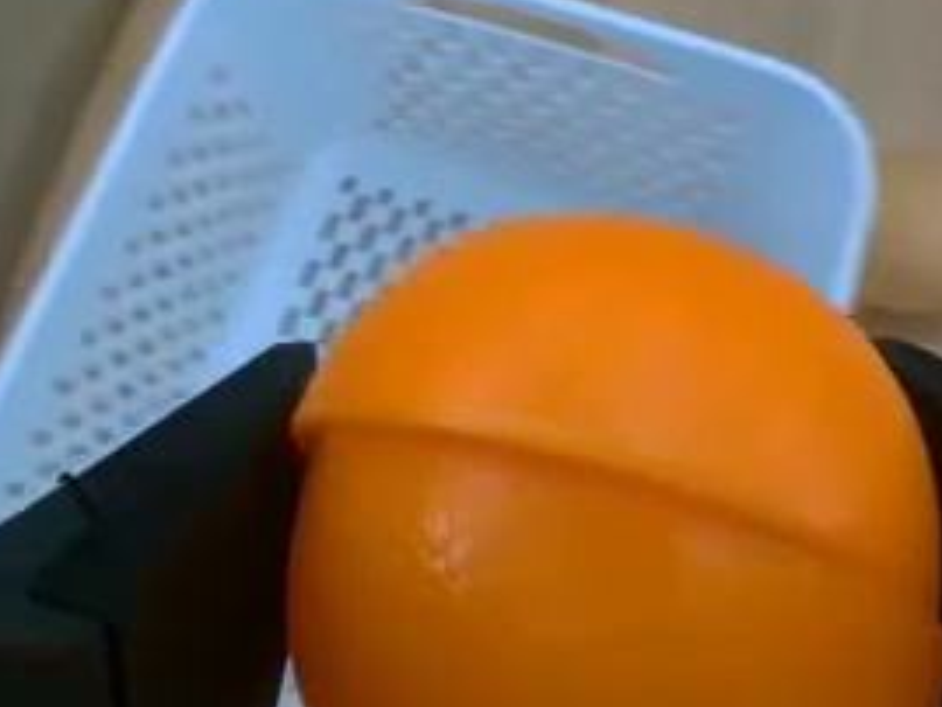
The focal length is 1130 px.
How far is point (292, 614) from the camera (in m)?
0.084
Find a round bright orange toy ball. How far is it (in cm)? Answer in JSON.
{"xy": [618, 589], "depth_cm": 7.3}
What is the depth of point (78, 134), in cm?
33.0
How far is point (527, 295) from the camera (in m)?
0.084
